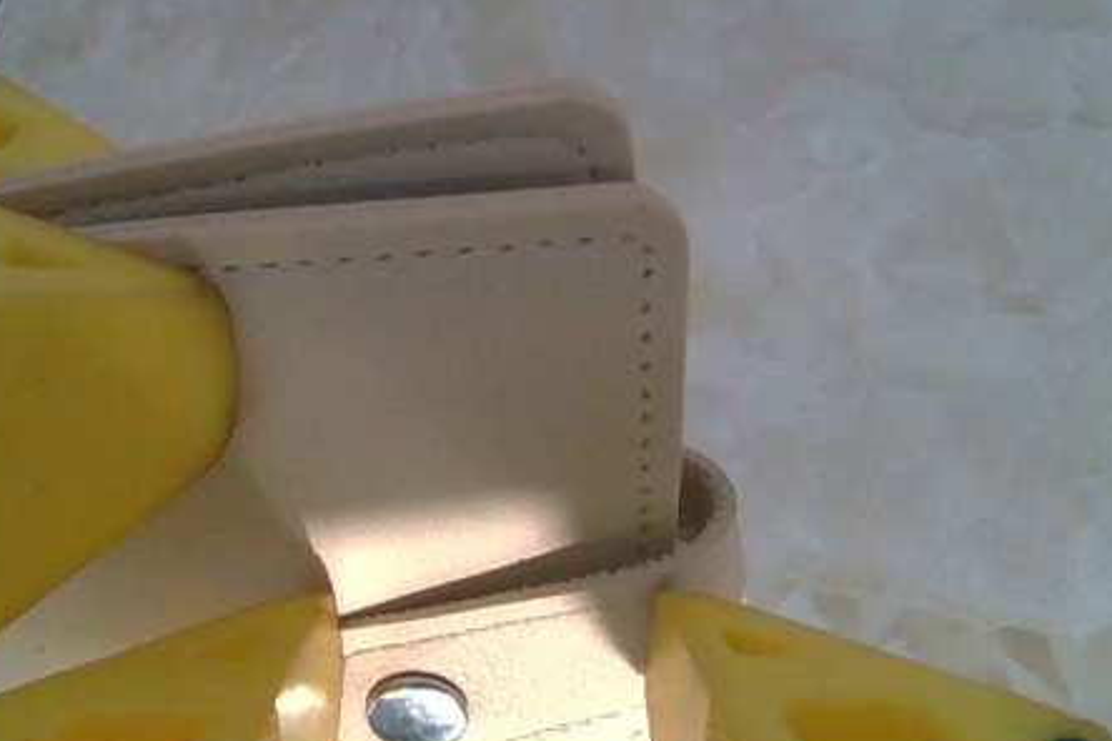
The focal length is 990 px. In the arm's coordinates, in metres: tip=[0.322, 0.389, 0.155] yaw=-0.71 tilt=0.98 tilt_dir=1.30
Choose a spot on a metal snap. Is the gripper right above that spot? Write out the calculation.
Metal snap: at (417, 714)
Spot straight below the gripper: (493, 640)
Error right in the image ~ -0.010 m
Error up in the image ~ -0.006 m
Image right, in the arm's axes = (cos(yaw), sin(yaw)) = (cos(-0.71), sin(-0.71)) = (0.758, -0.652)
Image up, in the arm's axes = (-sin(yaw), cos(yaw)) = (0.652, 0.758)
Move = error right * image right + error up * image up = -0.010 * (0.758, -0.652) + (-0.006) * (0.652, 0.758) = (-0.011, 0.002) m
Target = tip + move = (0.322, 0.389) + (-0.011, 0.002) = (0.311, 0.391) m
Distance to move = sqrt((-0.011)**2 + 0.002**2) = 0.011 m
Lined up (within 0.02 m)? 0.011 < 0.02, so yes
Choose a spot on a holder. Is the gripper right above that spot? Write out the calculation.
Holder: at (437, 334)
Spot straight below the gripper: (493, 640)
Error right in the image ~ 0.010 m, ignoring height (the point only appears left of the landing spot because of the viewpoint)
Error up in the image ~ 0.022 m
Image right, in the arm's axes = (cos(yaw), sin(yaw)) = (cos(-0.71), sin(-0.71)) = (0.758, -0.652)
Image up, in the arm's axes = (-sin(yaw), cos(yaw)) = (0.652, 0.758)
Move = error right * image right + error up * image up = 0.010 * (0.758, -0.652) + 0.022 * (0.652, 0.758) = (0.022, 0.010) m
Target = tip + move = (0.322, 0.389) + (0.022, 0.010) = (0.344, 0.399) m
Distance to move = sqrt(0.022**2 + 0.010**2) = 0.024 m
Lined up (within 0.02 m)? 0.024 >= 0.02, so no
